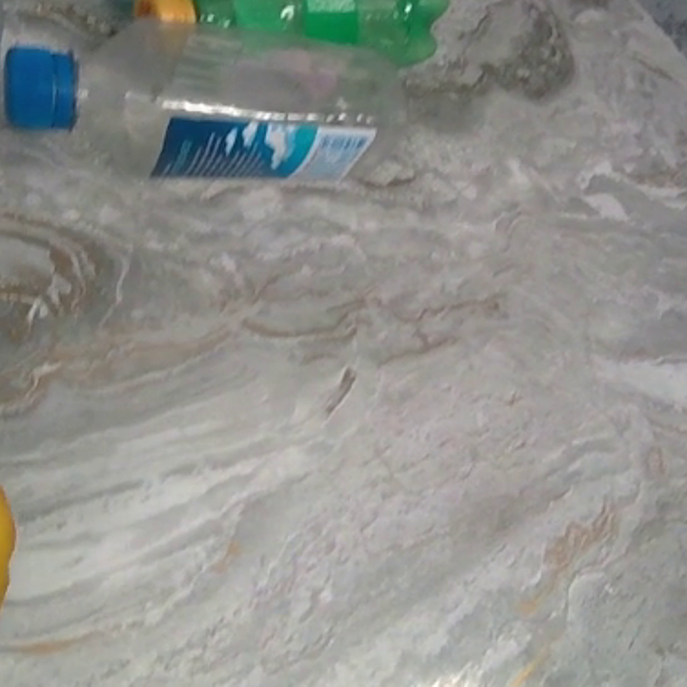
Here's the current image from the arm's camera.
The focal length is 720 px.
### Is 0.11m more than the distance from the fingertips to the blue cap @ [41, 88]?
a: Yes
b: No
b: No

